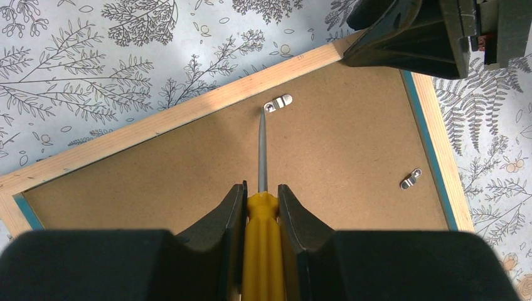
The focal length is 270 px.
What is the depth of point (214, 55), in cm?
21.0
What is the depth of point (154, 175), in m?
0.21
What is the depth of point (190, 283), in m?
0.04
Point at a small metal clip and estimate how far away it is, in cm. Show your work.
Location: (409, 182)
Edge pixels: (402, 188), (420, 170)
Size in the image = √((420 - 402)² + (188 - 170)²) = 25 px
True size ≈ 2.3 cm
Depth = focal length · true size / size in the image = 270 · 2.3 / 25 = 24.8 cm
